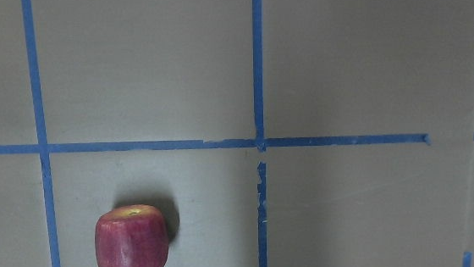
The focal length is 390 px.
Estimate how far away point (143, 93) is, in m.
0.421
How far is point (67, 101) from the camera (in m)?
0.422
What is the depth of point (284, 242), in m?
0.455
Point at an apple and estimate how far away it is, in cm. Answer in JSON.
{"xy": [131, 236], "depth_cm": 38.3}
